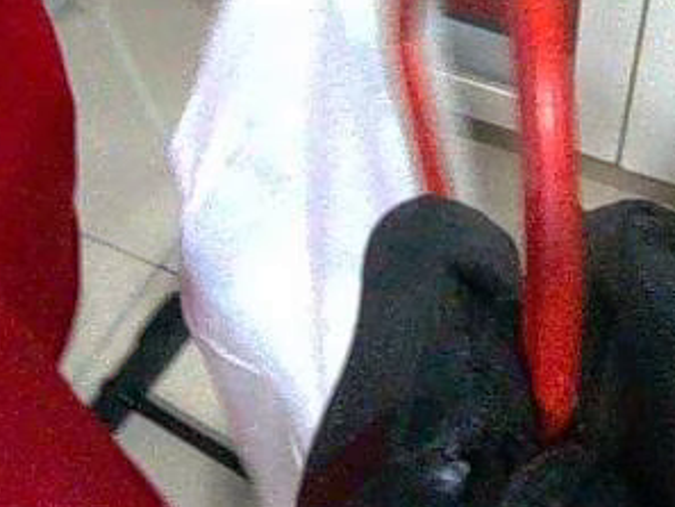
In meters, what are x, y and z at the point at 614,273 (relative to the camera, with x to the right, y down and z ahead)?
(0.023, 0.002, 0.073)

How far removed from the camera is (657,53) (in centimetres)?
87.5

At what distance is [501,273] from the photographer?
0.251 feet

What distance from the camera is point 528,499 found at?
0.062 metres

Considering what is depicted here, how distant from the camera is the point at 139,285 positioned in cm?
107.1

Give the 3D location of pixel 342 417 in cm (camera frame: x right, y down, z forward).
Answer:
(0.1, 1.2, 6.9)

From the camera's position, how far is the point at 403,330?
0.234ft

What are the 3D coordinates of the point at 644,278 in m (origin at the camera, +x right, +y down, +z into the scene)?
(0.024, 0.002, 0.071)

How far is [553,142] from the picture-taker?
0.072 m

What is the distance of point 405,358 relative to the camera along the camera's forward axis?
69 millimetres

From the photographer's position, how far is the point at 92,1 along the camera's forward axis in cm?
62.9

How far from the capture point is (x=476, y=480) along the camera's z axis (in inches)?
2.43
